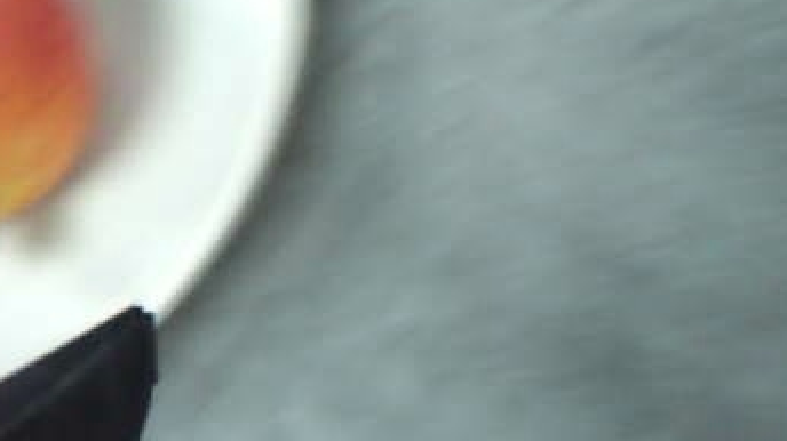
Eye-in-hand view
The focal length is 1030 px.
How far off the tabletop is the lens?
22.7 cm

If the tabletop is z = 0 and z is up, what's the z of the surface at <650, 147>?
0.0 cm

